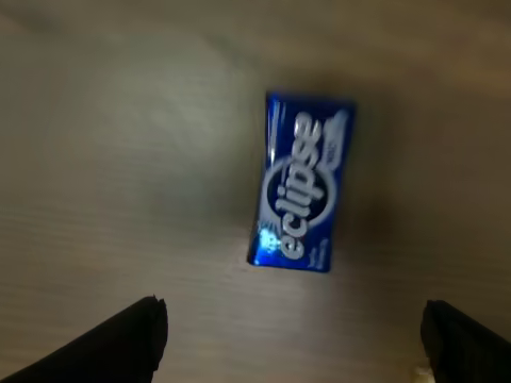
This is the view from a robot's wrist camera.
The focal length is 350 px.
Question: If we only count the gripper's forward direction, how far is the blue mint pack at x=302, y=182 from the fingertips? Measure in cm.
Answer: 5.8 cm

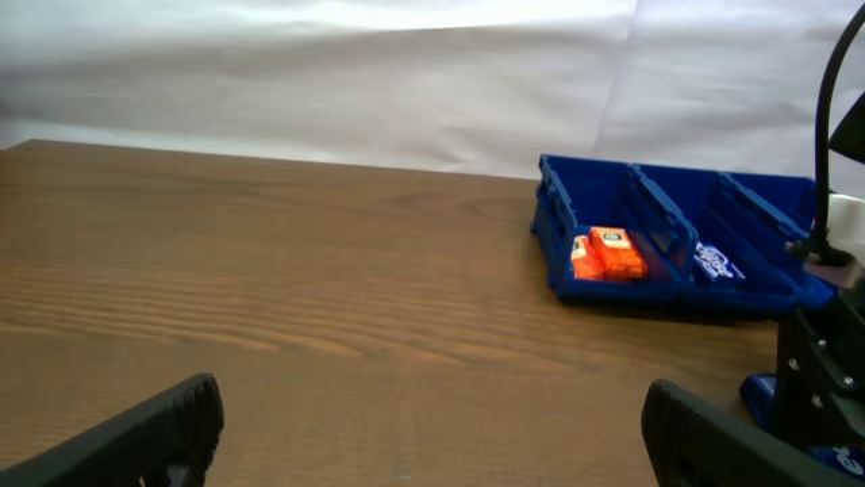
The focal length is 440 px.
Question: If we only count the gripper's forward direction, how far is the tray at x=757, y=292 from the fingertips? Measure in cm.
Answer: 28.3 cm

